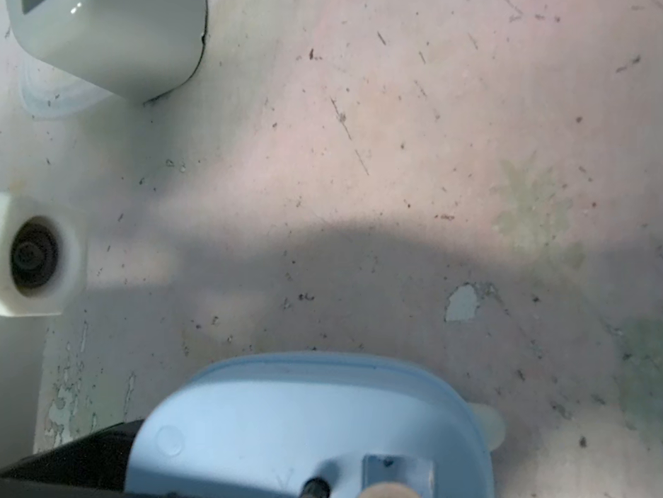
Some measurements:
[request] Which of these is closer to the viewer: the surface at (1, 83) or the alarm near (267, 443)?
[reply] The alarm near (267, 443)
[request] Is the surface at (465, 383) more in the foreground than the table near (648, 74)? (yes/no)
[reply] No
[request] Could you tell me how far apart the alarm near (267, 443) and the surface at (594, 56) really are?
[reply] 124mm
